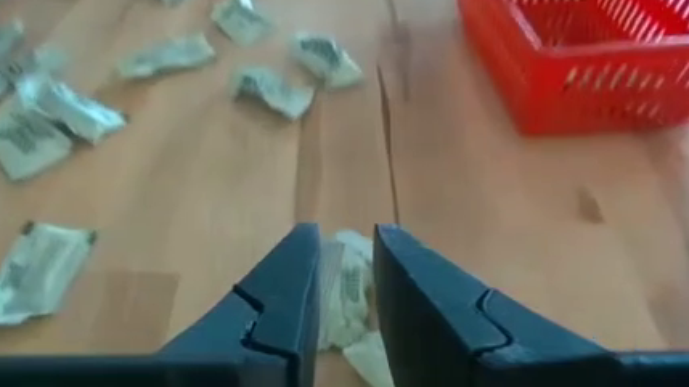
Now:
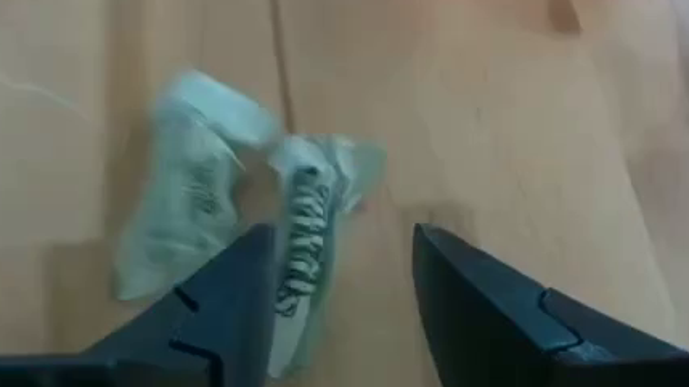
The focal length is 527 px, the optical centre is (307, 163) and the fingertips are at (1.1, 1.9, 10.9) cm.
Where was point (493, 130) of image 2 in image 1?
[543, 277]
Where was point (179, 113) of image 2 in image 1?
[338, 243]
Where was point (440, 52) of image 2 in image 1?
[503, 230]
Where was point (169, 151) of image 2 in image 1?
[331, 263]
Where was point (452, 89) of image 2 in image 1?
[512, 251]
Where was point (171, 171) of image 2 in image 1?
[335, 273]
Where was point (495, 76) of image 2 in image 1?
[542, 245]
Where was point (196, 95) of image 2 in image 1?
[347, 238]
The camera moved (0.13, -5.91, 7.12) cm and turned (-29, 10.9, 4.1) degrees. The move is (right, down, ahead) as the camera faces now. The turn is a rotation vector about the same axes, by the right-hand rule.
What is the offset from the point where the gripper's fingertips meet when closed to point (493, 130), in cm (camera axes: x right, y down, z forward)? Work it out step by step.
Same point in image 1: (543, 277)
Lens distortion: small
Corrected for the turn = (543, 277) rotated by (29, -10.9, -4.1) degrees = (431, -9)
Disparity in y = -9 - 130 = -139 px
Pixels from centre = -9 - 163 = -172 px
Depth = (focal length * move down - pixels from centre * move ahead) / disparity = (527 * (-5.91) - (-172) * 7.12) / (-139) = (-3114.57 - (-1224.64)) / (-139) = -1889.93 / (-139) = 13.6 cm
Right of the camera = (x - centre x) * depth / focal length = (493 - 307) * 13.6 / 527 = 4.8 cm
Down from the camera = (y - centre y) * depth / focal length = (130 - 163) * 13.6 / 527 = -0.9 cm
From the fingertips = (right, down, depth) - fingertips = (4.8, -0.9, 13.6) - (1.1, 1.9, 10.9) = (3.7, -2.8, 2.7) cm
Between the fingers? no
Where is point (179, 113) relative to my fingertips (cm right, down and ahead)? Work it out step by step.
Same point in image 1: (338, 243)
Lens distortion: small
Corrected for the turn = (338, 243) rotated by (29, -10.9, -4.1) degrees = (230, -32)
Disparity in y = -32 - 113 = -145 px
Pixels from centre = -32 - 163 = -195 px
Depth = (focal length * move down - pixels from centre * move ahead) / disparity = (527 * (-5.91) - (-195) * 7.12) / (-145) = (-3114.57 - (-1388.4)) / (-145) = -1726.17 / (-145) = 11.9 cm
Right of the camera = (x - centre x) * depth / focal length = (179 - 307) * 11.9 / 527 = -2.9 cm
Down from the camera = (y - centre y) * depth / focal length = (113 - 163) * 11.9 / 527 = -1.1 cm
From the fingertips = (right, down, depth) - fingertips = (-2.9, -1.1, 11.9) - (1.1, 1.9, 10.9) = (-4.0, -3.0, 1.0) cm
Between the fingers? no
